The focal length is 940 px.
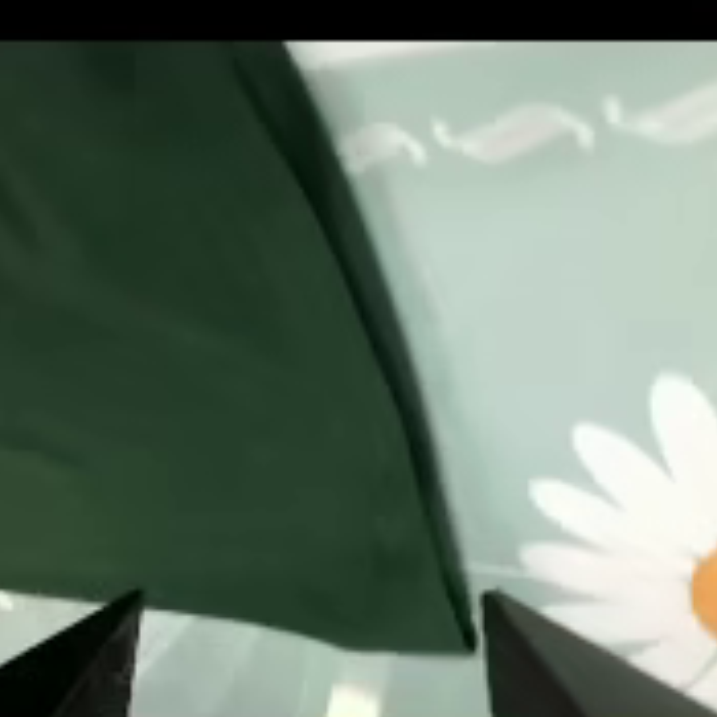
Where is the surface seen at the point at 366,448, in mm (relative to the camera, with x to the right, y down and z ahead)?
(2, 24, 244)

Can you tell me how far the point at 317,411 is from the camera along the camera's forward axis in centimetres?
24.6

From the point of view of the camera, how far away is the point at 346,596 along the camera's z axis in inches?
10.77

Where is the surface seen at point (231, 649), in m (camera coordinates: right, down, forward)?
(-0.043, 0.099, 0.310)

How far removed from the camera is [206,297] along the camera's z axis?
24.5cm

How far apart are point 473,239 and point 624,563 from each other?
0.086 metres

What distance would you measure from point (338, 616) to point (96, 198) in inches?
5.48

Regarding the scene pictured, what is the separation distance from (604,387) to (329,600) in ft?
0.373

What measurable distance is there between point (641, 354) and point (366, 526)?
0.092 m

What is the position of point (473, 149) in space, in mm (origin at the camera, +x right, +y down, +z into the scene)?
(23, -43, 200)

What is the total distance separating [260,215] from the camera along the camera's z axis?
0.227 metres

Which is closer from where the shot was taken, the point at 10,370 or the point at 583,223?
the point at 583,223

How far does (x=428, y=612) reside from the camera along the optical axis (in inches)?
10.29

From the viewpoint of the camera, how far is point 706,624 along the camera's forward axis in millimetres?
223

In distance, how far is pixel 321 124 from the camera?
0.211 meters

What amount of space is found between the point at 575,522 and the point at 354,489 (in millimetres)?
59

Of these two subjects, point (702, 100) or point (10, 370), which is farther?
point (10, 370)

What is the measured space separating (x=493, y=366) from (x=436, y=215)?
0.037 m

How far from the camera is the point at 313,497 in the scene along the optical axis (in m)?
0.261

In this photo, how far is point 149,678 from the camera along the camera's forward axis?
13.31 inches

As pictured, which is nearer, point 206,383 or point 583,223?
point 583,223
